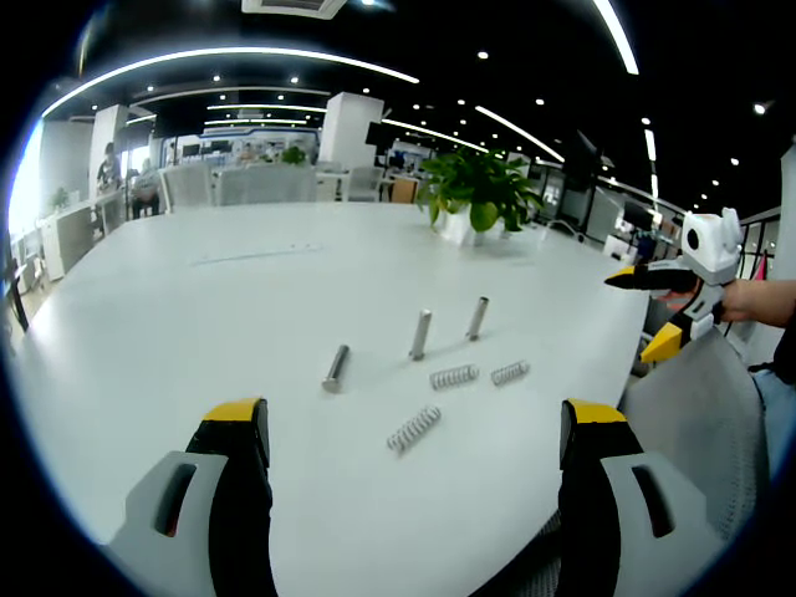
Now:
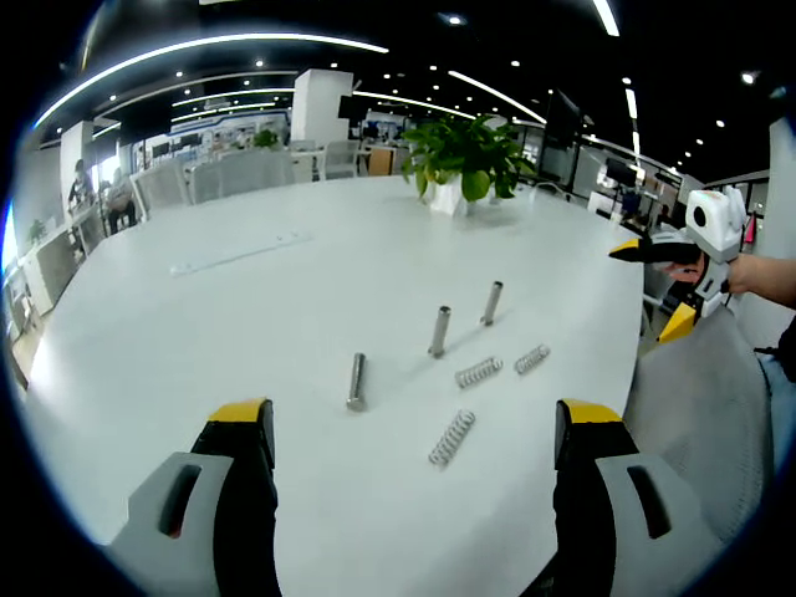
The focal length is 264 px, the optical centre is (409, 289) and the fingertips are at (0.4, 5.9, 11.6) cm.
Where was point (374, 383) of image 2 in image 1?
[352, 372]
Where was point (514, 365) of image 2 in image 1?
[490, 375]
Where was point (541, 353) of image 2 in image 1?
[521, 369]
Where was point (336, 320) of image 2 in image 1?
[330, 317]
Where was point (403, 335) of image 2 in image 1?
[389, 337]
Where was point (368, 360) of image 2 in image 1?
[352, 352]
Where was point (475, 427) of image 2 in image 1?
[440, 423]
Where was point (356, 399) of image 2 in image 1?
[332, 380]
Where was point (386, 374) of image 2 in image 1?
[365, 366]
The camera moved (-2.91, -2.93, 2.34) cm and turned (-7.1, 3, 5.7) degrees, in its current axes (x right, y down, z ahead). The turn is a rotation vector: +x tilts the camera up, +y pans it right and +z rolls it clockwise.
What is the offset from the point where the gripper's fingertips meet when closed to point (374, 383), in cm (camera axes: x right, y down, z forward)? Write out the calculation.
Match in image 1: (352, 372)
Lens distortion: small
Without the rotation = (352, 372) rotated by (7.1, -3, -5.7) degrees = (346, 344)
Shift in y = 344 − 383 = -39 px
Pixels from centre = 344 − 289 = 55 px
Depth = (focal length × move down − pixels from centre × move ahead) / shift = (264 × (-2.93) − 55 × 2.34) / (-39) = (-773.52 − 128.7) / (-39) = -902.22 / (-39) = 23.1 cm
Right of the camera ≈ -3.2 cm
Down from the camera ≈ 8.7 cm
Offset = (right, down, depth) − fingertips = (-3.2, 8.7, 23.1) − (0.4, 5.9, 11.6) = (-3.6, 2.8, 11.5) cm
Is that point where the fingertips would close? no
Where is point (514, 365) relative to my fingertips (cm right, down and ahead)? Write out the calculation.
Match in image 1: (490, 375)
Lens distortion: small
Without the rotation = (490, 375) rotated by (7.1, -3, -5.7) degrees = (479, 332)
Shift in x = 479 − 514 = -35 px
Pixels from centre = 479 − 409 = 70 px
Depth = (focal length × move right − pixels from centre × move ahead) / shift = (264 × (-2.91) − 70 × 2.34) / (-35) = (-768.24 − 163.8) / (-35) = -932.04 / (-35) = 26.6 cm
Right of the camera ≈ 11.6 cm
Down from the camera ≈ 8.3 cm
Offset = (right, down, depth) − fingertips = (11.6, 8.3, 26.6) − (0.4, 5.9, 11.6) = (11.2, 2.4, 15.0) cm
Is that point where the fingertips would close? no
